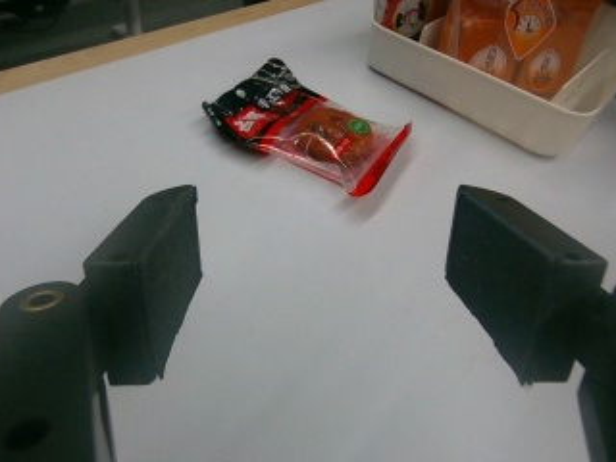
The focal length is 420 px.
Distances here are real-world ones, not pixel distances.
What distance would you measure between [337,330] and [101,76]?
0.316 metres

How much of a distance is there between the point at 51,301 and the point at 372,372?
178 millimetres

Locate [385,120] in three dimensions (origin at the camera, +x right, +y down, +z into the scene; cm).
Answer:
(7.1, -10.2, 38.5)

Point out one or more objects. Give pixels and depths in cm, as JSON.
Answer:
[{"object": "small pack", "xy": [307, 122], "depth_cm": 33.0}]

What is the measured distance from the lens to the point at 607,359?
0.068 metres

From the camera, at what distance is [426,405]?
21.0 centimetres

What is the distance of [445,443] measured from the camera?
199 millimetres

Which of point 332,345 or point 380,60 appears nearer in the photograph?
point 332,345

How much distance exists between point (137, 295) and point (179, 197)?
0.103 feet

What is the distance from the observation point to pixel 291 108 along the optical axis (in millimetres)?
352

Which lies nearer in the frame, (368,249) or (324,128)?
(368,249)

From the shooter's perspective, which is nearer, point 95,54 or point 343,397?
point 343,397

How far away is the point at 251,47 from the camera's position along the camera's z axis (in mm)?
449

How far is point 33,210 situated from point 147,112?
128 mm

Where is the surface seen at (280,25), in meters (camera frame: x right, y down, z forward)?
(-0.033, -0.246, 0.498)

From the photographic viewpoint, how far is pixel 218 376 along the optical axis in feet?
0.676

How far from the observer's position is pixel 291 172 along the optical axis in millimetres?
318

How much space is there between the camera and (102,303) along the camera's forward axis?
7.2 cm
